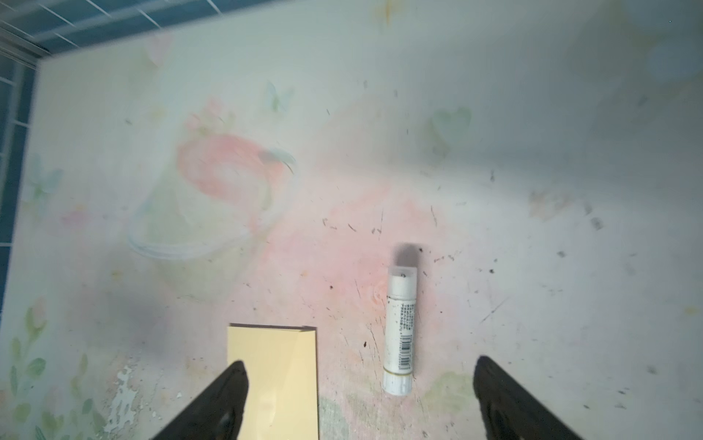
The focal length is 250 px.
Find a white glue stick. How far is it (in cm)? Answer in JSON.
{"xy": [401, 275], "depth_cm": 20.9}
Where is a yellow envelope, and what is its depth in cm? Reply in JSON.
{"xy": [276, 352], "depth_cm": 26.1}
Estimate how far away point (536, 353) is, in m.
0.196
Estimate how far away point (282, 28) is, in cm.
29.5
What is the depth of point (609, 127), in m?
0.193
